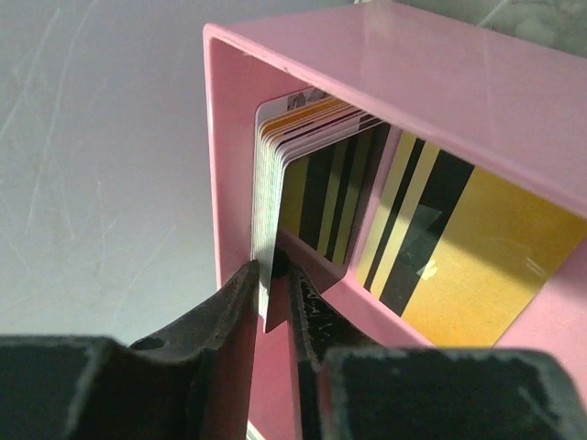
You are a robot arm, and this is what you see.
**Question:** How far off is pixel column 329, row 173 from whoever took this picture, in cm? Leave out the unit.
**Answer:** 13.9

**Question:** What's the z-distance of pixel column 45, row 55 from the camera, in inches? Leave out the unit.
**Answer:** 4.2

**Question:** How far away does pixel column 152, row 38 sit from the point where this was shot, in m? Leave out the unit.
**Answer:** 0.125

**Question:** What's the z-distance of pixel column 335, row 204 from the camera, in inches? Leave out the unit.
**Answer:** 6.1

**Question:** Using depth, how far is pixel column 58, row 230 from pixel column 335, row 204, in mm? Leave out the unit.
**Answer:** 107

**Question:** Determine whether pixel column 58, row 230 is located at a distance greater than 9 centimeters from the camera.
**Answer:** Yes

